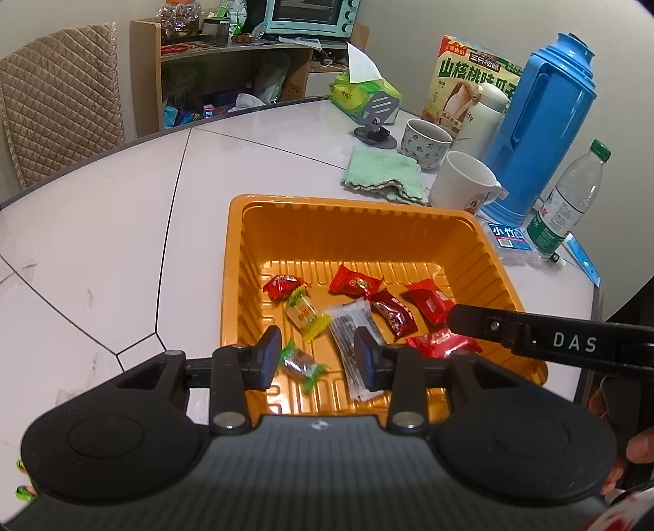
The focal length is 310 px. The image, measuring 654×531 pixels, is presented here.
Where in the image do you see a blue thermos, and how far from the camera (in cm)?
(544, 123), 32.5 cm

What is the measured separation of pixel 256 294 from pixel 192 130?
0.363m

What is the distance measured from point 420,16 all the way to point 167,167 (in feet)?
3.622

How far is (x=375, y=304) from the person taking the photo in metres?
0.286

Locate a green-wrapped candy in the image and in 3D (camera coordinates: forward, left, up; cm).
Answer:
(303, 366), at (23.1, 1.3, -8.5)

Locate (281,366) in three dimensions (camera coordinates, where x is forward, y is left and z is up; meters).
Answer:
(0.236, 0.031, -0.088)

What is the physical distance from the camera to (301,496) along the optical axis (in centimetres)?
3.9

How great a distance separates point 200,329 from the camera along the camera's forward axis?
252 mm

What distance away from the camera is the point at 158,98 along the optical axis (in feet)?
2.372

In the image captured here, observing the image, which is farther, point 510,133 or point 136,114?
point 136,114

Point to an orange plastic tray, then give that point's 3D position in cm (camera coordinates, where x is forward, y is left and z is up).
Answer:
(234, 266), at (22.1, 6.3, -0.6)

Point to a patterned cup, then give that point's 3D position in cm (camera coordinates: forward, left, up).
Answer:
(426,143), at (46.0, -17.7, 19.1)

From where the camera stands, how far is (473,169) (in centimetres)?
40.5

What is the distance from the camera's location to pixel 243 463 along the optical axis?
4.6 cm

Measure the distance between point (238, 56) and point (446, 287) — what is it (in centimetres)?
133.8

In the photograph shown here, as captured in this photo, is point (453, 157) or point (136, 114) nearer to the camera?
point (453, 157)

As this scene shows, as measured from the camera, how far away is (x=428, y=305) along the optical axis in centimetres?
29.0

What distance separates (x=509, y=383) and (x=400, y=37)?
131.9 centimetres

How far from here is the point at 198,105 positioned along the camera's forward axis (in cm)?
102.9

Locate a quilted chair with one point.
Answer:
(62, 103)

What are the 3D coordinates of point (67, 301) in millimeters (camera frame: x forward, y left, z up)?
(230, 256, -44)

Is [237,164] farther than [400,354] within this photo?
Yes
